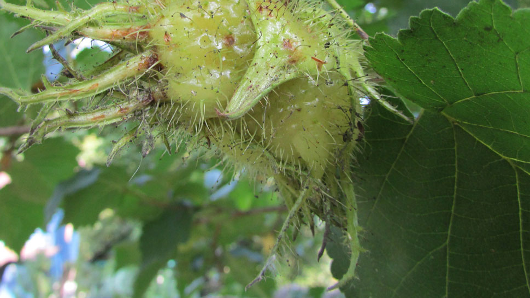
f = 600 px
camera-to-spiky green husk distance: 0.095 m.
